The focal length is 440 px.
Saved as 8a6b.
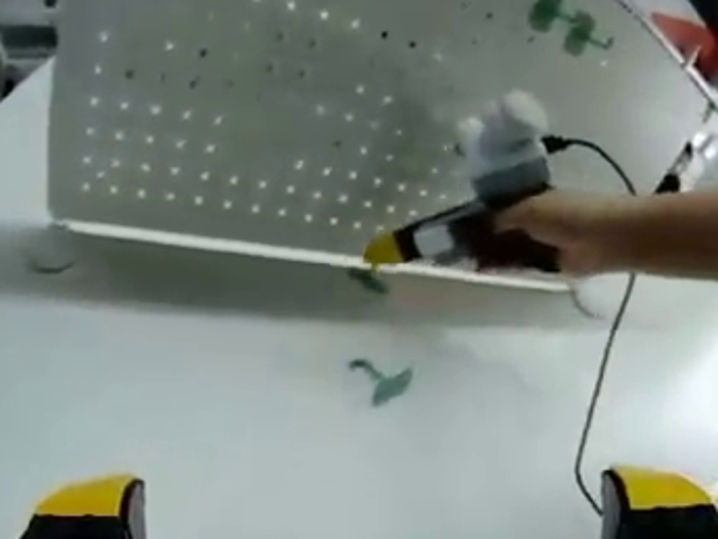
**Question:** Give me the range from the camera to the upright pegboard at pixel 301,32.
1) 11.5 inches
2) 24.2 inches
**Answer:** 1)

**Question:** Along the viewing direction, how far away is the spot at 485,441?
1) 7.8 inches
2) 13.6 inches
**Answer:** 2)

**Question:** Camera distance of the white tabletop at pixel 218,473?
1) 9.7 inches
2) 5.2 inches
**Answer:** 1)

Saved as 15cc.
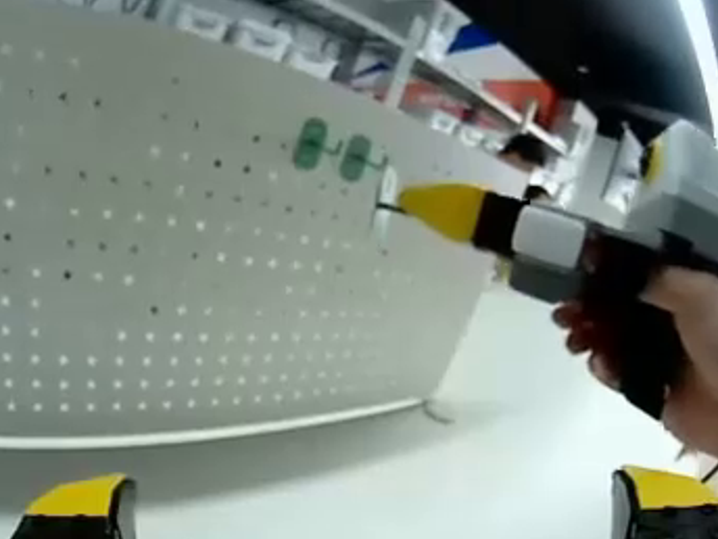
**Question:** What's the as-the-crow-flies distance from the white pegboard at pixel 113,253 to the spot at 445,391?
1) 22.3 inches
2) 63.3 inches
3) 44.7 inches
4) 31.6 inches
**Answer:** 1)

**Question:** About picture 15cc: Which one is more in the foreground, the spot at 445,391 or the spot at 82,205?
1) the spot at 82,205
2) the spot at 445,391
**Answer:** 1)

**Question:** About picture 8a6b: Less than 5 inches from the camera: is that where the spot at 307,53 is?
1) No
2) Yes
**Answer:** 1)

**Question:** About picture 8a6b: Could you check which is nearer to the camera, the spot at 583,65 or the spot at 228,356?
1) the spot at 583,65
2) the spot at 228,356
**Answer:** 2)

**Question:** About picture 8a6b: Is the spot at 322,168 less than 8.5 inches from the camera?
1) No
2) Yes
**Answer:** 1)

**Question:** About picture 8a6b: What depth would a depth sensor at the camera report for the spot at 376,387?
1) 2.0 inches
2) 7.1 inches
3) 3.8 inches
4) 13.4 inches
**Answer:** 4)

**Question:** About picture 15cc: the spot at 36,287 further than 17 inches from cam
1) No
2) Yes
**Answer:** 1)

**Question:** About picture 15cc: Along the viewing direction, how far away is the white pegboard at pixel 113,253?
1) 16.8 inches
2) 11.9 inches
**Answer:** 2)

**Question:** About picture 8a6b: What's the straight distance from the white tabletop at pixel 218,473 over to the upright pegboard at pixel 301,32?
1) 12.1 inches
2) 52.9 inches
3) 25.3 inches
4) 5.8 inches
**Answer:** 1)

